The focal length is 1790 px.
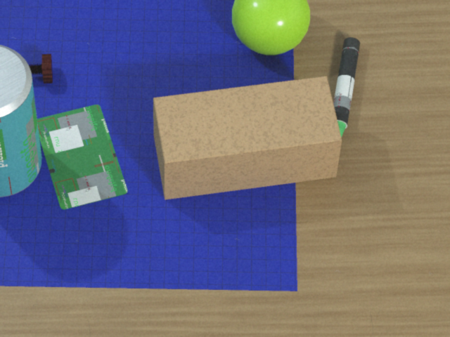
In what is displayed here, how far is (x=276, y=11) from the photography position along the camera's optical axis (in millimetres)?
1419

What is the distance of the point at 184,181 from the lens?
4.505ft

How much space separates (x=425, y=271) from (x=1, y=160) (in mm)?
333

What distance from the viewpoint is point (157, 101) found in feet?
4.500

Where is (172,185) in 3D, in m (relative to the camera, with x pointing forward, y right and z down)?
(1.376, -0.040, 0.013)

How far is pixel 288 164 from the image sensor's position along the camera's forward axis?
4.519 feet

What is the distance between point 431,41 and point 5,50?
1.211ft

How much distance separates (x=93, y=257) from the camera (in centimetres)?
136.6

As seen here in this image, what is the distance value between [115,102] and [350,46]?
19.6 cm

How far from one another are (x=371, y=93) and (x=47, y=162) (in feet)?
0.878

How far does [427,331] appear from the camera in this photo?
1342 mm

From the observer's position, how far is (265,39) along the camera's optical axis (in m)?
1.426

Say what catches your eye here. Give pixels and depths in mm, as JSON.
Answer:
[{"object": "box", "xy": [246, 137], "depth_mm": 1357}]

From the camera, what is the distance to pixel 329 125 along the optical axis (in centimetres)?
136.5

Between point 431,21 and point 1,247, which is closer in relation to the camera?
point 1,247

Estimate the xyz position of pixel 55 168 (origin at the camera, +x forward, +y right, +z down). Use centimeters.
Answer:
(140.4, -13.3, 0.0)
